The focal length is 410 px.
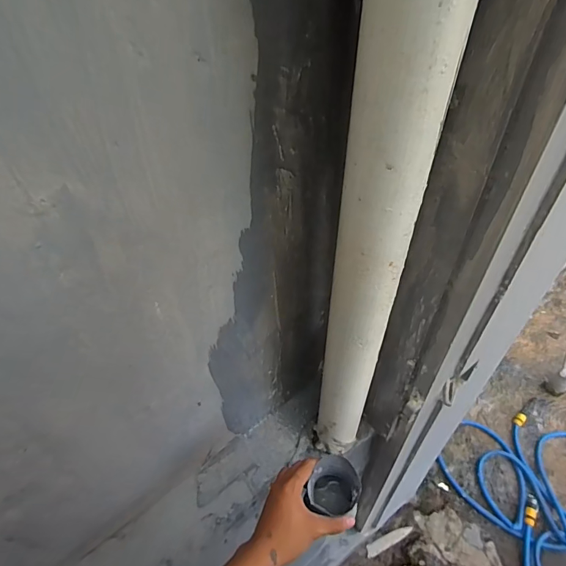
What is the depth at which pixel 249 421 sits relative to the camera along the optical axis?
766mm

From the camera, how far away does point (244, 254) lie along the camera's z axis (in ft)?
1.59

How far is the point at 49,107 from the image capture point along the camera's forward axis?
27.2 cm

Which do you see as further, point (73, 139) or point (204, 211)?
point (204, 211)

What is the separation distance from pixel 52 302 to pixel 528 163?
0.42m

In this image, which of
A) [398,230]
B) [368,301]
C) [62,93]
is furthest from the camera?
[368,301]

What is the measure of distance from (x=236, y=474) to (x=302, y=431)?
151 mm

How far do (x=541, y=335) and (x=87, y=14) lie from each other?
2261mm

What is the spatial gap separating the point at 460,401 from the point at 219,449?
594mm

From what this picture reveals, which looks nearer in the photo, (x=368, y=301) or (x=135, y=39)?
(x=135, y=39)

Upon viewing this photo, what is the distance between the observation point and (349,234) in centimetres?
40.9

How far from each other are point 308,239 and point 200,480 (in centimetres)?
49.2

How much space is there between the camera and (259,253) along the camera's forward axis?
501mm

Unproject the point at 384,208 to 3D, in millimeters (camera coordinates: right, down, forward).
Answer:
(91, -67, 364)

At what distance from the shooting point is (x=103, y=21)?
0.27m

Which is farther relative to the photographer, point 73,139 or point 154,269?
point 154,269

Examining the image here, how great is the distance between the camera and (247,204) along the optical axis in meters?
0.44

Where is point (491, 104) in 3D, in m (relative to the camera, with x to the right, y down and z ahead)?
(0.172, -0.147, 0.335)

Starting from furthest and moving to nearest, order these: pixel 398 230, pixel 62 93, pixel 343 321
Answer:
pixel 343 321, pixel 398 230, pixel 62 93

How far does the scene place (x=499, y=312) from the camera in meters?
0.74

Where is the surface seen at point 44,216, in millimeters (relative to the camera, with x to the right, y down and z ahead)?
(-181, -50, 311)

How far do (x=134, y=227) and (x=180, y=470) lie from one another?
49.5cm

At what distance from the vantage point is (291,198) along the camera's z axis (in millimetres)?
482
